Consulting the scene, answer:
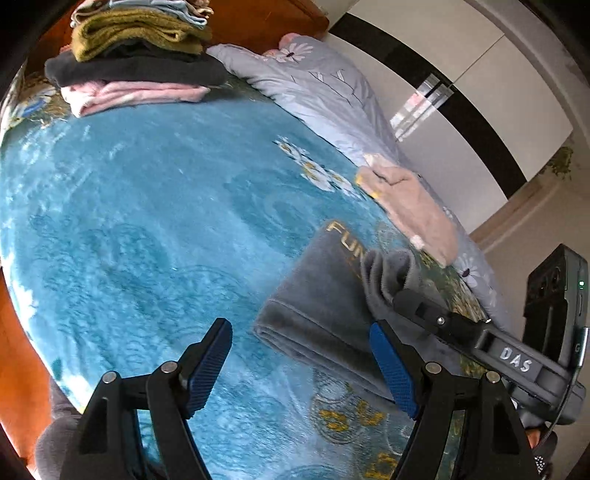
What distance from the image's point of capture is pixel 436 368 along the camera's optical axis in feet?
0.223

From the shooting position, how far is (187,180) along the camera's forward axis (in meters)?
0.234

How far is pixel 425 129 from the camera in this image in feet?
4.488

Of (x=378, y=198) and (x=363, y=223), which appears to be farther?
(x=378, y=198)

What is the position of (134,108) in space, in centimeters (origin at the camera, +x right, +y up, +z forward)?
(-28.4, 26.5, 24.8)

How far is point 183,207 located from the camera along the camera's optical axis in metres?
0.210

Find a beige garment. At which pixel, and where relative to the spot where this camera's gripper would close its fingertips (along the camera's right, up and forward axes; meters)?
(412, 206), offset (0.351, 0.199, 0.488)

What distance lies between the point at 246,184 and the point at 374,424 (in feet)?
1.074

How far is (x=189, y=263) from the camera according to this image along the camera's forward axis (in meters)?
0.182

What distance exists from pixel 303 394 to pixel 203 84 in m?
0.548

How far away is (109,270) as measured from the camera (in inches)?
5.32

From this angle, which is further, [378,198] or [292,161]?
[378,198]

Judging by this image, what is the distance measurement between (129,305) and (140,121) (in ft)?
0.978

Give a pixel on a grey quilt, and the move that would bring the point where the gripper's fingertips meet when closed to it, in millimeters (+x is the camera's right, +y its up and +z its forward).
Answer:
[324,88], offset (112, 769, 634)

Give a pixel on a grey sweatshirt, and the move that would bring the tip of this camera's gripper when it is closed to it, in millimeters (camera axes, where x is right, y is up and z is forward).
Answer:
(324, 295), offset (24, 3, 72)

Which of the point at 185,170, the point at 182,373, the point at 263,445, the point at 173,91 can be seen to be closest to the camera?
the point at 182,373

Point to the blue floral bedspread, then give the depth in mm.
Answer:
[147, 221], 177 mm

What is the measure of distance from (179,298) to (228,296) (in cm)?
4.3

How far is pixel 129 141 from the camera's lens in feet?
0.685

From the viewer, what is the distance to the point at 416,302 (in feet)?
0.479

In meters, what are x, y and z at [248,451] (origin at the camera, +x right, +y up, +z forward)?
(-0.036, -0.138, 0.118)

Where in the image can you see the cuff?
[387, 273]
